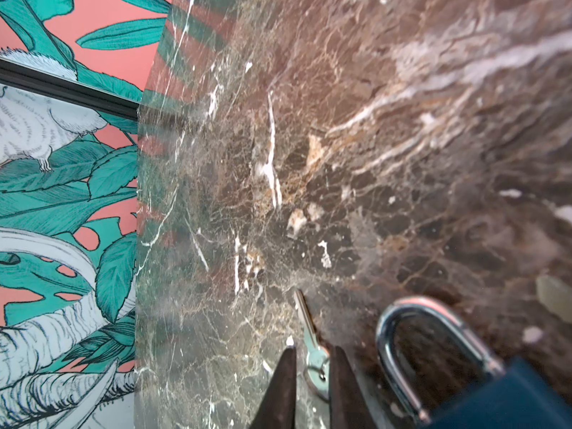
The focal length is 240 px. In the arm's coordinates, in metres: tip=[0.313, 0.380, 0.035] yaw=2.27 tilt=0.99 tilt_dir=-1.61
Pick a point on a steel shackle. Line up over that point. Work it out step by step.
Steel shackle: pixel (463, 333)
Spot straight below the gripper: (336, 348)
Gap right in the picture ≈ 0.052 m
Gap up in the picture ≈ 0.017 m
Picture right, in the arm's axes = (cos(yaw), sin(yaw)) = (cos(2.27), sin(2.27)) = (-0.644, 0.765)
Picture up, in the arm's axes = (-sin(yaw), cos(yaw)) = (-0.765, -0.644)
Move = gap right · picture right + gap up · picture up = 0.052 · (-0.644, 0.765) + 0.017 · (-0.765, -0.644) = (-0.046, 0.029) m
Goal = tip + move = (0.313, 0.380) + (-0.046, 0.029) = (0.267, 0.409) m
Distance to move = √((-0.046)² + 0.029²) = 0.054 m
Already lined up (within 0.02 m)? 0.054 ≥ 0.02, so no
